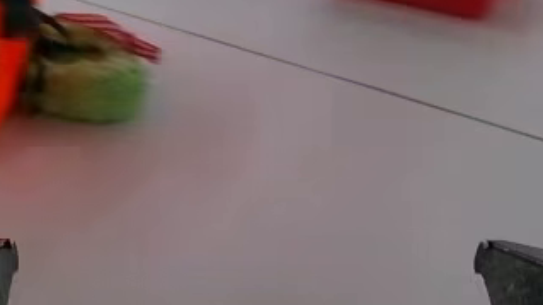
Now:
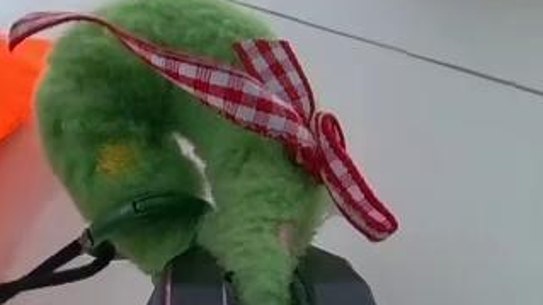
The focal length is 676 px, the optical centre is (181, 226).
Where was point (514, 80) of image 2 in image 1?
[415, 96]
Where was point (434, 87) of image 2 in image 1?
[347, 98]
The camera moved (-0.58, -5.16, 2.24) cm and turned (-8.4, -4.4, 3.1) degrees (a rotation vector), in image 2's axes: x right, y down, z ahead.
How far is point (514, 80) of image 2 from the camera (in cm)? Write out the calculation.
Same point in image 1: (415, 96)
Lens distortion: small
Corrected for the turn = (415, 96) rotated by (8.4, 4.4, -3.1) degrees = (476, -32)
Disparity in y = -32 − 80 = -112 px
Pixels from centre = -32 − 226 = -258 px
Depth = (focal length × move down − pixels from centre × move ahead) ÷ disparity = (676 × (-5.16) − (-258) × 2.24) ÷ (-112) = (-3488.16 − (-577.92)) ÷ (-112) = -2910.24 ÷ (-112) = 26.0 cm
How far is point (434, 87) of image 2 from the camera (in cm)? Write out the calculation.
Same point in image 1: (347, 98)
Lens distortion: small
Corrected for the turn = (347, 98) rotated by (8.4, 4.4, -3.1) degrees = (401, -24)
Disparity in y = -24 − 87 = -111 px
Pixels from centre = -24 − 226 = -250 px
Depth = (focal length × move down − pixels from centre × move ahead) ÷ disparity = (676 × (-5.16) − (-250) × 2.24) ÷ (-111) = (-3488.16 − (-560)) ÷ (-111) = -2928.16 ÷ (-111) = 26.4 cm
